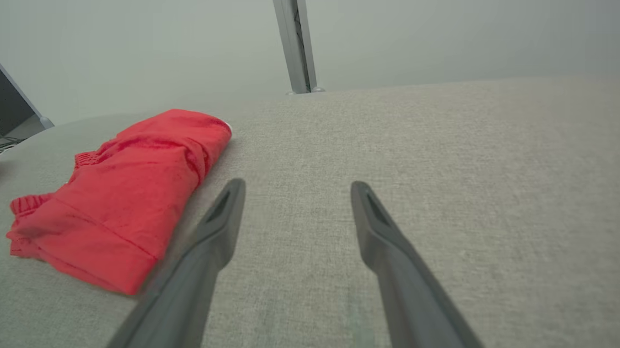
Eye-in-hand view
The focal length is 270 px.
sensor-to-spot at (40, 44) distance	0.73 meters
lens-to-spot at (222, 161) distance	0.27 meters
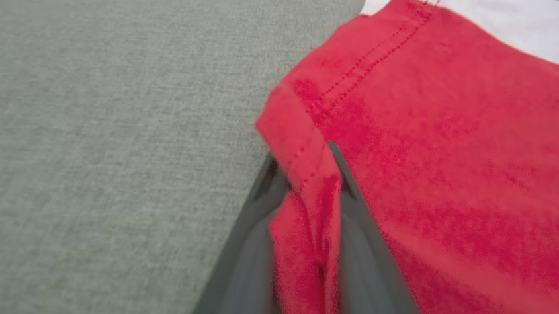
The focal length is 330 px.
sensor-to-spot at (471, 119) distance	0.10 meters
lens-to-spot at (124, 218) distance	0.09 meters
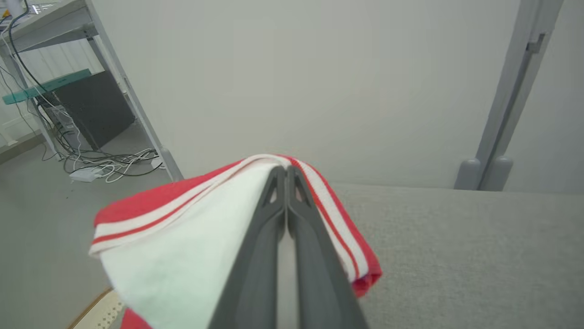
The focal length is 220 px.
sensor-to-spot at (539, 106) distance	0.43 meters
lens-to-spot at (148, 14) distance	0.55 meters
